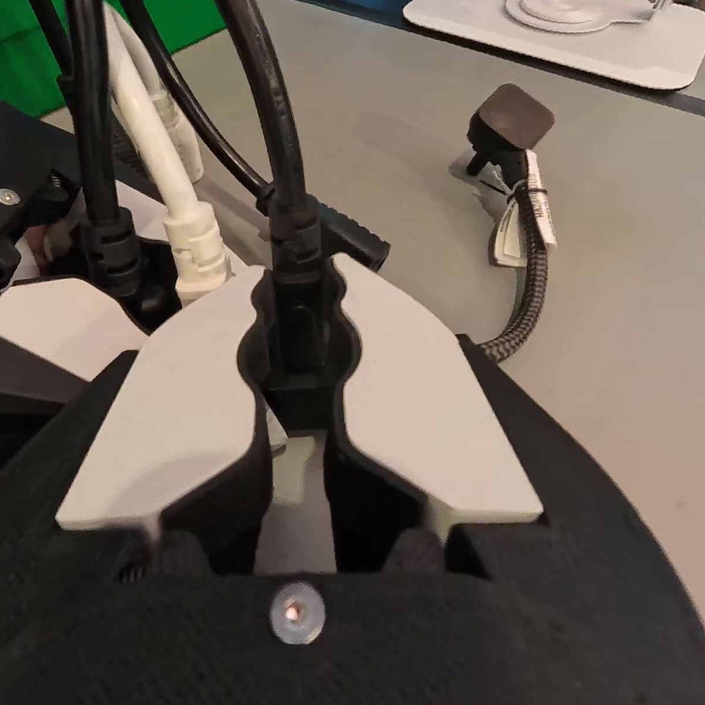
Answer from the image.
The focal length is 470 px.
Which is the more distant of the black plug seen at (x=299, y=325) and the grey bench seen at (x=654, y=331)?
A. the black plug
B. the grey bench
B
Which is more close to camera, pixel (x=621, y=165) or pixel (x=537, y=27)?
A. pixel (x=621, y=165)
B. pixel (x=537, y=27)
A
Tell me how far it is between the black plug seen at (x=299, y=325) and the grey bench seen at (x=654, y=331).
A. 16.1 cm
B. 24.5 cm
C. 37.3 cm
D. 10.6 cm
A
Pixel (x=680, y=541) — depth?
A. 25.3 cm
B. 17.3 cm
B
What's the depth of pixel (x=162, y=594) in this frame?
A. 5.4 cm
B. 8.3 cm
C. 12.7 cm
A
